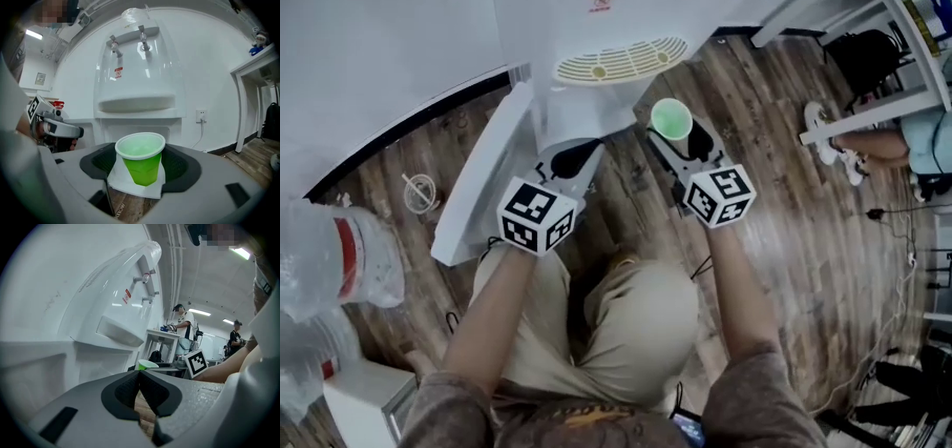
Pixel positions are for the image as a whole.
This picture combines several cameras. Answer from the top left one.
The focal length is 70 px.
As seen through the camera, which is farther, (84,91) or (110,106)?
(84,91)

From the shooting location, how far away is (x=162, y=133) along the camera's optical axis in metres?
0.21

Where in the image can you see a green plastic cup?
(141, 159)

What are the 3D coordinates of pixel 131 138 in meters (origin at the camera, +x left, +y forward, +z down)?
(0.013, 0.095, 0.040)

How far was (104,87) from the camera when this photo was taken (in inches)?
8.98

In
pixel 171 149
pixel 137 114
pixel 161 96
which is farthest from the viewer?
pixel 137 114

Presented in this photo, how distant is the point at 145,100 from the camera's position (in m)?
0.14

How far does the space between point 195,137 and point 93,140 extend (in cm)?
60.9

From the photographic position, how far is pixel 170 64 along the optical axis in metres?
0.16

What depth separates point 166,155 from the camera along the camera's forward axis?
2.71 inches

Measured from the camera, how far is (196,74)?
0.36 meters

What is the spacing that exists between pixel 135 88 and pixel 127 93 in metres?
0.03

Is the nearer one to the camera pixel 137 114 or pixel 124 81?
pixel 137 114

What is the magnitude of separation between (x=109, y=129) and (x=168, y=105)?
0.767 feet

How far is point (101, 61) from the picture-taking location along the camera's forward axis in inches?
8.42

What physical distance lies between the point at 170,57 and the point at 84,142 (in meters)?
0.46

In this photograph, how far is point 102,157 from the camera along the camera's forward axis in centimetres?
5.6

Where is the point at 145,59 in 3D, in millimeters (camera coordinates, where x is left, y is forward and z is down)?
(-17, 197, -184)
